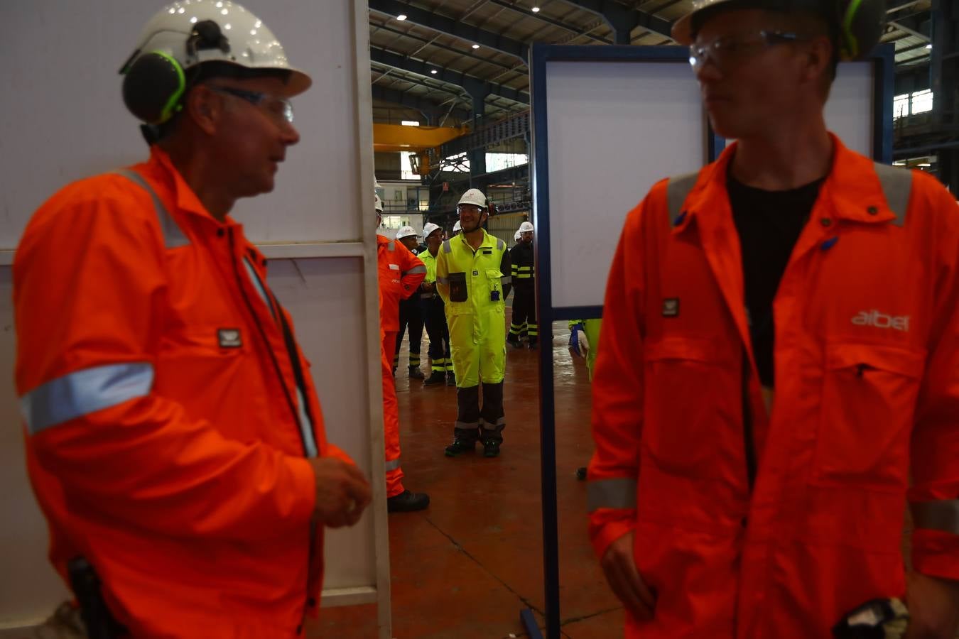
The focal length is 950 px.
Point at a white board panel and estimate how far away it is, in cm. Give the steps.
Position in the image: (641, 153)
Endpoints: (551, 192), (871, 63)
Apparent span = √((871 - 551)² + (192 - 63)²) = 345 px
Actual span ≈ 102.4 cm
Depth = focal length × actual span / apparent span = 950 × 102.4 / 345 = 282.0 cm
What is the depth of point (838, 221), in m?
1.74
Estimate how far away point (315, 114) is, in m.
2.73
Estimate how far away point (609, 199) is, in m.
2.82
